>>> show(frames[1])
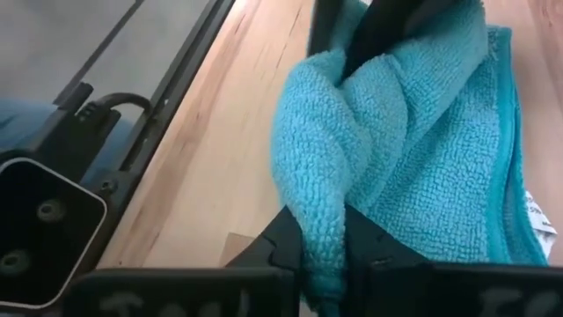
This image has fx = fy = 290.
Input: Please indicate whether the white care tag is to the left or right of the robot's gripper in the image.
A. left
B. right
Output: B
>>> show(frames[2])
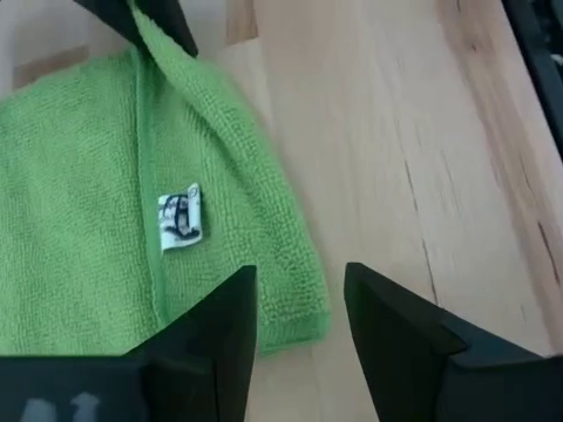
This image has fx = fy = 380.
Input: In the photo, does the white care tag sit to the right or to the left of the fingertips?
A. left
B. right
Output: A
